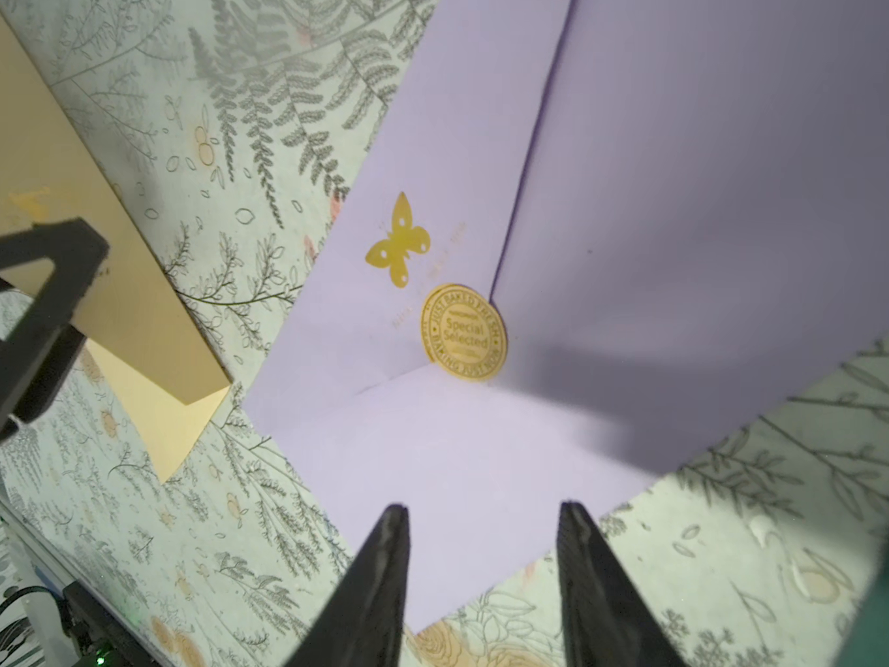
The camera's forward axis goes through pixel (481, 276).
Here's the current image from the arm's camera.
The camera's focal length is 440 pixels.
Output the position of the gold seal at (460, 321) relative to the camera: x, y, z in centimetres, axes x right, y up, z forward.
(-0.6, -1.2, 12.2)
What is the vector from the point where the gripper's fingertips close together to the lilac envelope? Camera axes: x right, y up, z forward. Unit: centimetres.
(4.4, 7.4, -1.2)
